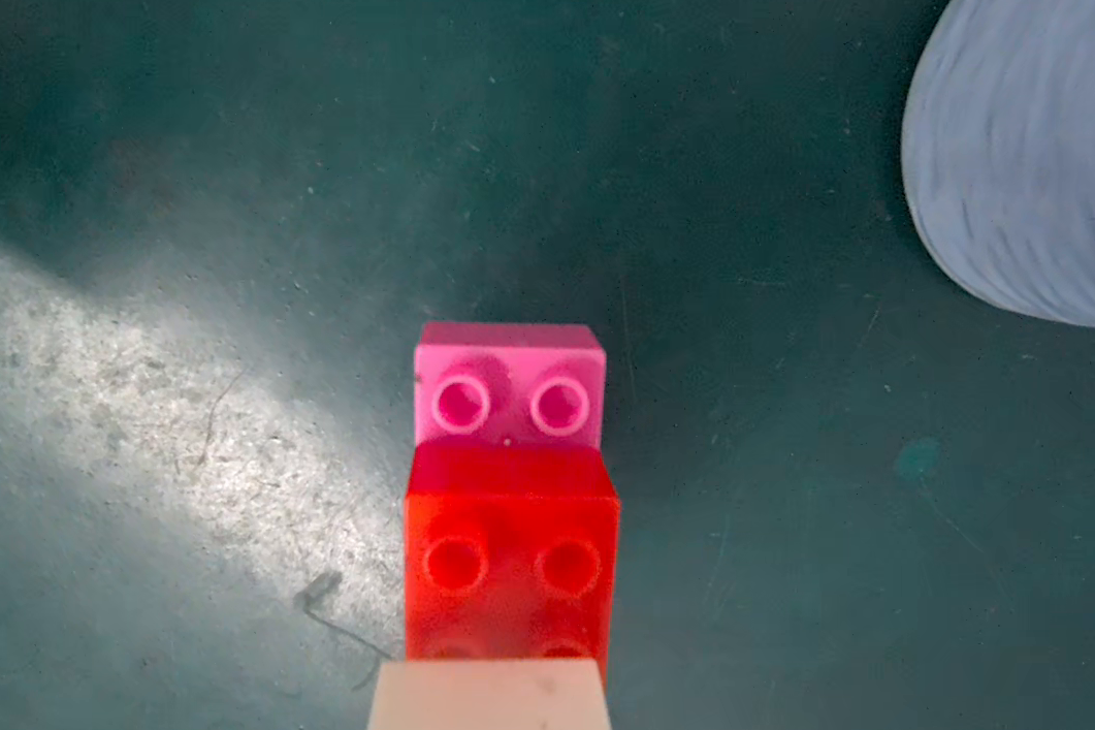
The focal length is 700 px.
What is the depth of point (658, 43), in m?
0.194
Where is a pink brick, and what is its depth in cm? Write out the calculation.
Pixel: (506, 382)
Endpoints: (415, 383), (603, 386)
Size in the image = √((603 − 415)² + (386 − 383)²) = 188 px
Physical size ≈ 3.2 cm
Depth = focal length × physical size / size in the image = 700 × 3.2 / 188 = 11.9 cm
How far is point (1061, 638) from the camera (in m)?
0.248
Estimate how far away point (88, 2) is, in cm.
18.9
